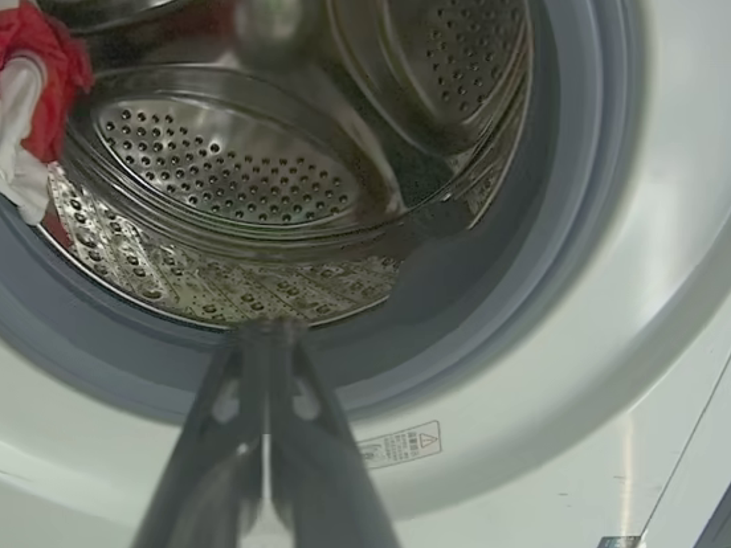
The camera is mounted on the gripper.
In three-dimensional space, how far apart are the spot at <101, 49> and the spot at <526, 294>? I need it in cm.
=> 50.5
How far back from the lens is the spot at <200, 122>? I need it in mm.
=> 684
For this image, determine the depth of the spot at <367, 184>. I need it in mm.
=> 736
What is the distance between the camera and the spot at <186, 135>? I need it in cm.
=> 69.1
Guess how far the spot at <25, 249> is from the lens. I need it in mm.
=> 369
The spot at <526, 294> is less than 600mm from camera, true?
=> Yes
